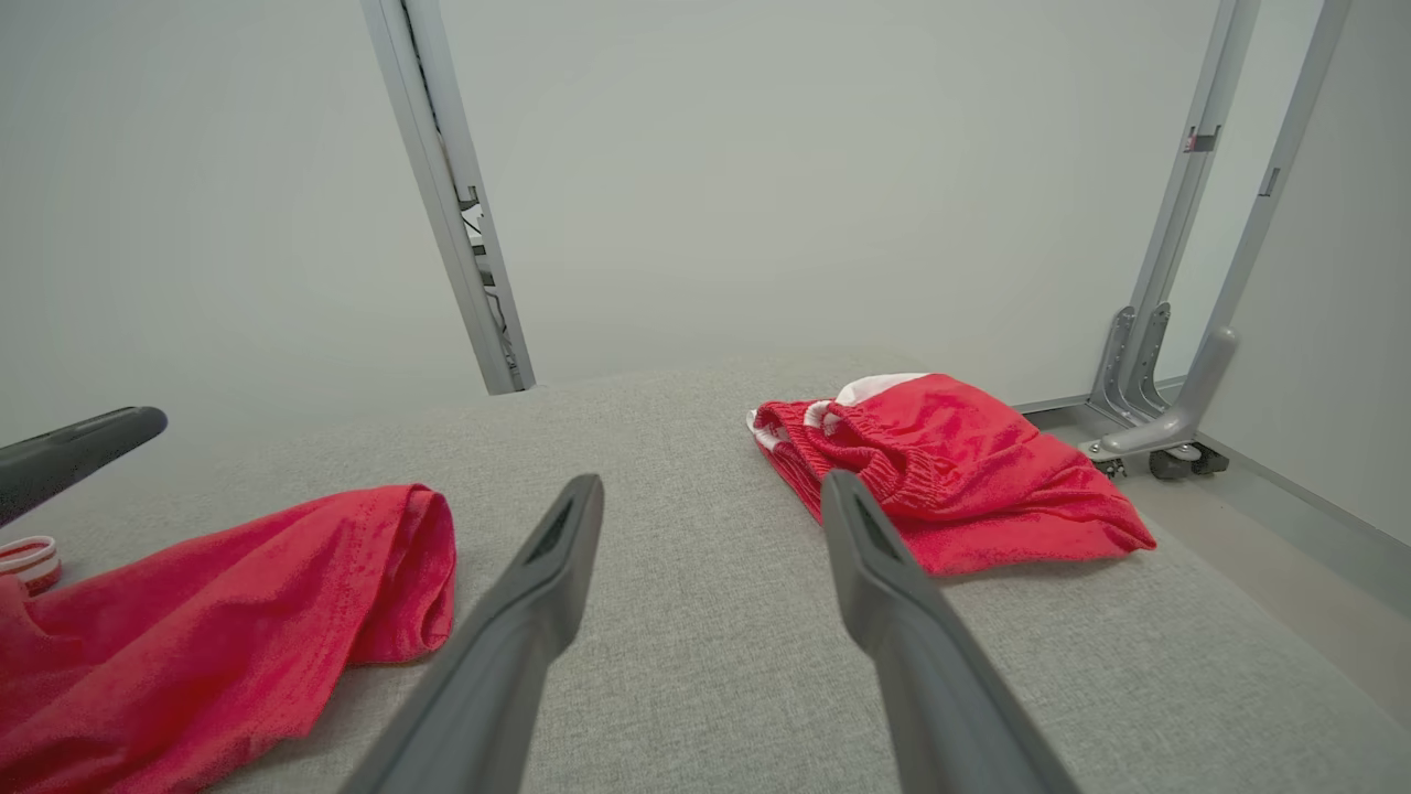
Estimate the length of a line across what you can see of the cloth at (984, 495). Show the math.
Real span: about 17.4 cm
Edge pixels: (789, 402), (1112, 556)
Apparent span = sqrt((1112 - 789)^2 + (556 - 402)^2) = 358 px
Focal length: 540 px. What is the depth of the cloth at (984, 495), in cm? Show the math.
Depth = focal length * real span / apparent span = 540 * 17.4 / 358 = 26.2 cm
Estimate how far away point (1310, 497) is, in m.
0.659
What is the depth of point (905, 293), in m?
0.803
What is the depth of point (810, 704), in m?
0.203
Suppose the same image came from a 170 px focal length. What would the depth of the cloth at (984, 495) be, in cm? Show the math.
Depth = focal length * real span / apparent span = 170 * 17.4 / 358 = 8.3 cm
